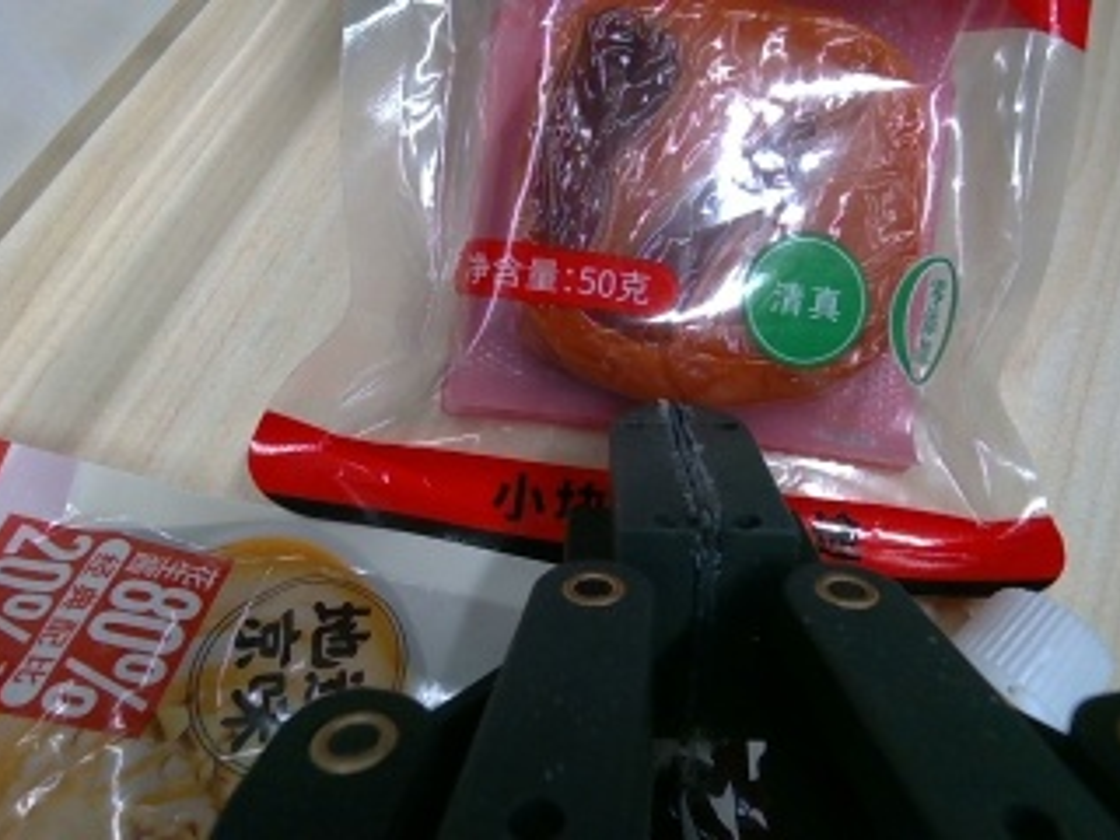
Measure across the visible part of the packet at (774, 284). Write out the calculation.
True size ≈ 11.8 cm
Edge pixels: (356, 266), (1031, 296)
Size in pixels = √((1031 − 356)² + (296 − 266)²) = 676 px
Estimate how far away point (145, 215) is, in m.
0.123
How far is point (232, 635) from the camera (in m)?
0.090
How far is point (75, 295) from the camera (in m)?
0.117
